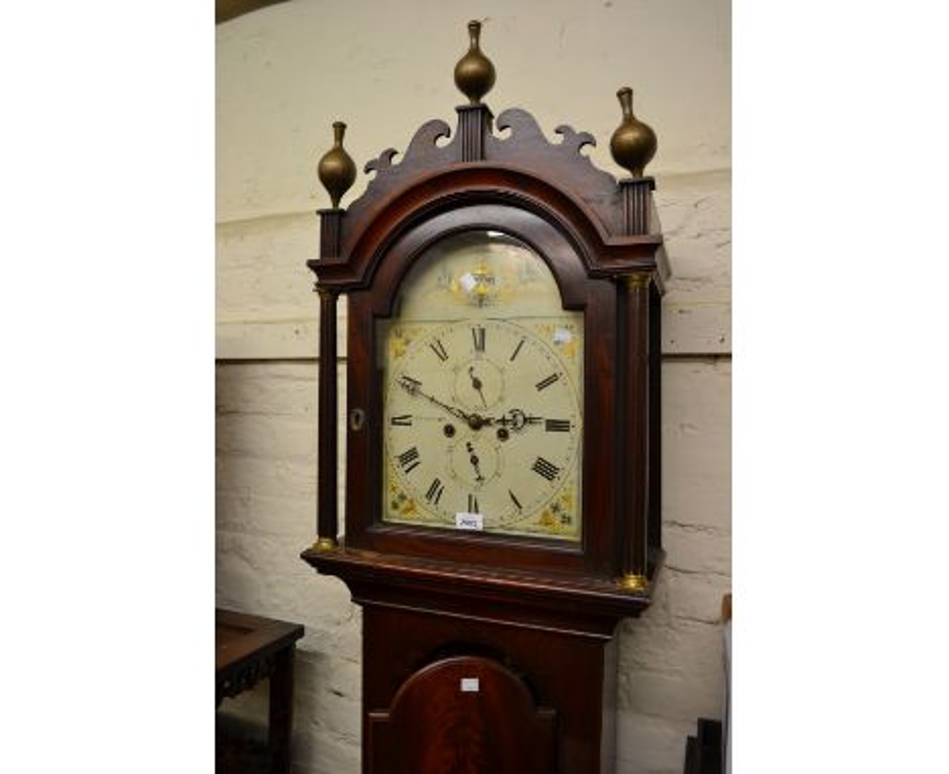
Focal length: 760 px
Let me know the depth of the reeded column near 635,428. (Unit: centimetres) about 106.0 cm
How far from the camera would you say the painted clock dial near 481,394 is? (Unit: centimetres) about 116.4 cm
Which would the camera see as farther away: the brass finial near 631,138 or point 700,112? point 700,112
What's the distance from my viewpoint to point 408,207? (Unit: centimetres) about 117.7 cm
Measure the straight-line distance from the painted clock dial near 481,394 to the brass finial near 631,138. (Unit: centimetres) about 42.4 cm
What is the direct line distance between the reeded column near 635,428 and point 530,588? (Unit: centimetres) about 27.2 cm
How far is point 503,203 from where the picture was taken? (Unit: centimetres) about 113.1 cm
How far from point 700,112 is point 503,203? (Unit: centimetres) about 51.3 cm
